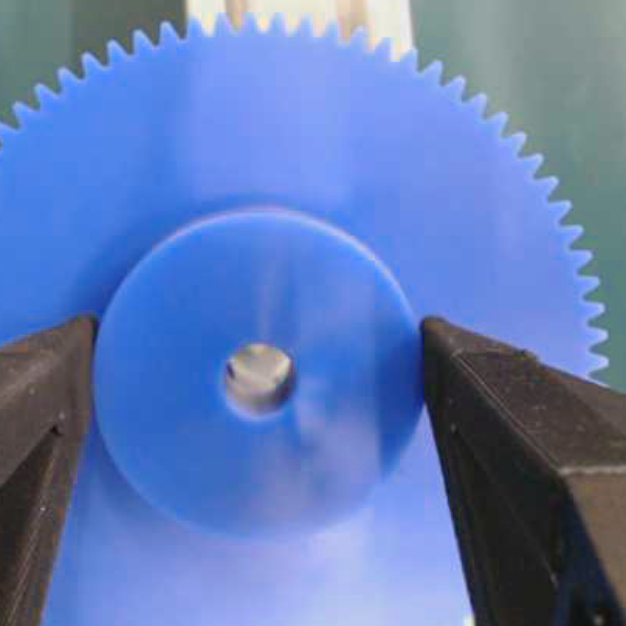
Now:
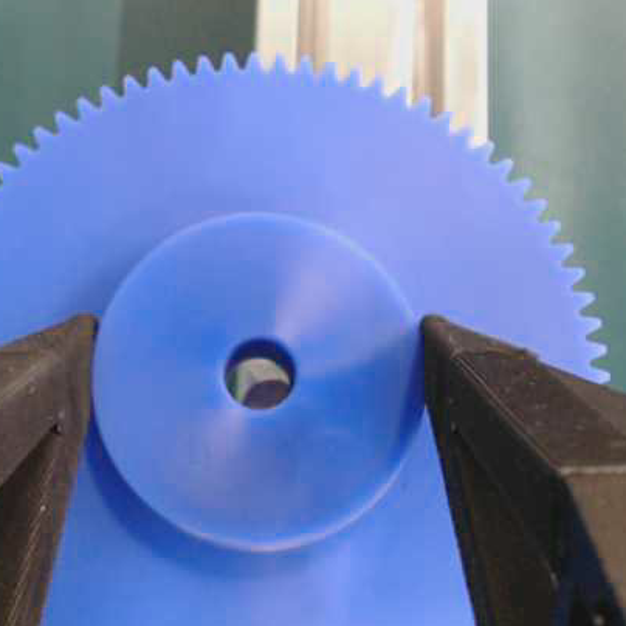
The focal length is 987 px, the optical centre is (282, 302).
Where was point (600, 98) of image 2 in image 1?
[537, 50]
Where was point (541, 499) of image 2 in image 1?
on the gripper
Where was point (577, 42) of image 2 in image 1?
[508, 1]
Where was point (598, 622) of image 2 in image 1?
on the gripper
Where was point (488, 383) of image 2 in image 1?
on the gripper
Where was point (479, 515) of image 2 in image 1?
on the gripper
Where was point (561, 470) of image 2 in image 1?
on the gripper
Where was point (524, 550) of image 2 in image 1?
on the gripper
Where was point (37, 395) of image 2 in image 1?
on the gripper
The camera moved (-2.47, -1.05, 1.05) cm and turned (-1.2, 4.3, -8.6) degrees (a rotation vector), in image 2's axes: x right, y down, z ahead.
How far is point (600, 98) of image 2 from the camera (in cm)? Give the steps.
Same point in image 1: (537, 50)
Lens distortion: small
Corrected for the turn = (537, 50) rotated by (1.2, -4.3, 8.6) degrees = (496, 68)
Shift in x = 496 − 600 = -104 px
Pixels from centre = 496 − 282 = 214 px
Depth = (focal length × move right − pixels from centre × move ahead) / shift = (987 × (-2.47) − 214 × 1.05) / (-104) = (-2437.89 − 224.7) / (-104) = -2662.59 / (-104) = 25.6 cm
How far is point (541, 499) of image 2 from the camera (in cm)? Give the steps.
Same point in image 1: it moves with the camera, so can't triangulate
Depth by eye ≈ 10.0 cm
